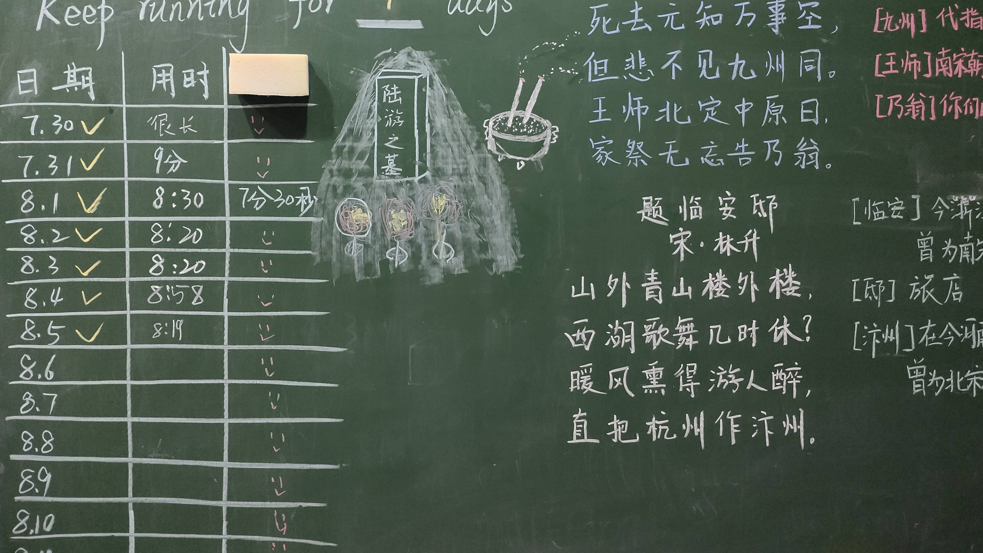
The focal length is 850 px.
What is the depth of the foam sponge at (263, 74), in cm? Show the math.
Opposite edges: (228, 74), (308, 75)
Physical size ≈ 8.7 cm
Size in pixels = √((308 - 228)² + (75 - 74)²) = 80 px
Depth = focal length · physical size / size in pixels = 850 · 8.7 / 80 = 92.4 cm
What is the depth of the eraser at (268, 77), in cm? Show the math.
Opposite edges: (228, 74), (308, 75)
Physical size ≈ 8.7 cm
Size in pixels = √((308 - 228)² + (75 - 74)²) = 80 px
Depth = focal length · physical size / size in pixels = 850 · 8.7 / 80 = 92.4 cm
